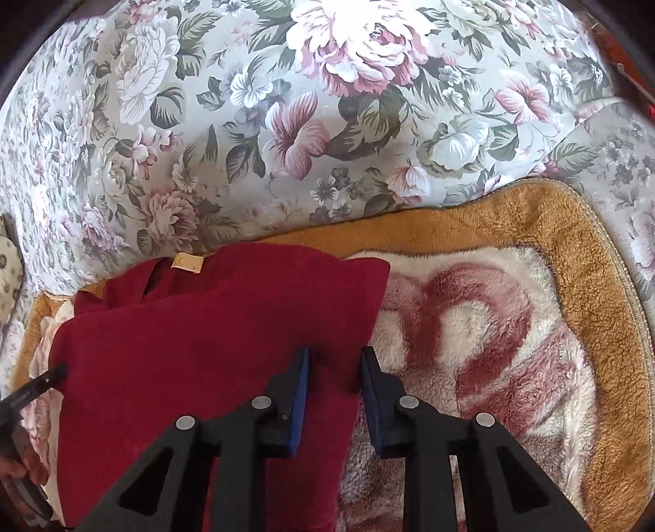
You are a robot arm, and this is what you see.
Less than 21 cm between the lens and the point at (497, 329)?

Yes

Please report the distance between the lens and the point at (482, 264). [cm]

~14.7 cm

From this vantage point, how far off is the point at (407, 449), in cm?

~6.3 cm

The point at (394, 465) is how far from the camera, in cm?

~9.9 cm

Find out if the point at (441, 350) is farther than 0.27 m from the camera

No

